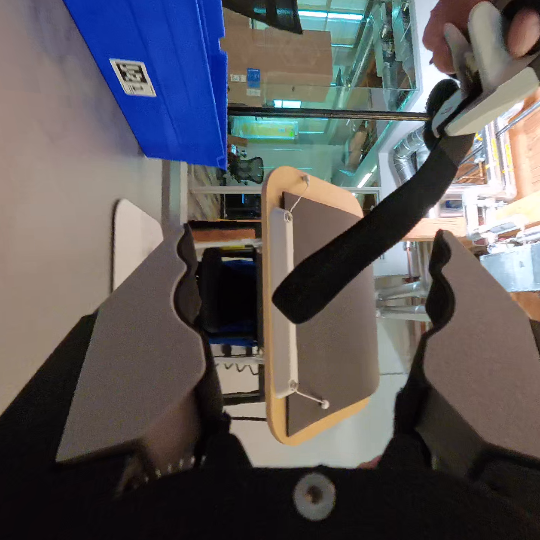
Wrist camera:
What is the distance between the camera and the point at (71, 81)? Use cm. Approximately 29.6 cm.
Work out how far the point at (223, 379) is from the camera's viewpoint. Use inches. I'd estimate 181.0 in.
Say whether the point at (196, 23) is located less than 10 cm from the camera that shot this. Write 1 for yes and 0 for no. 0
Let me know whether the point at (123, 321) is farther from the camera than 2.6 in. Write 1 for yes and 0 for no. 1
